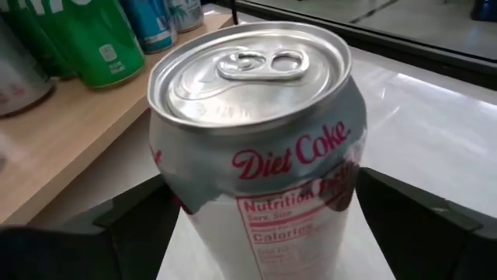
Prompt: For the fingertips to meet the silver Diet Coke can near (256, 148), what sideways, vertical and forward/back shift is required?
Response: Left 0.008 m, up 0.032 m and back 0.039 m

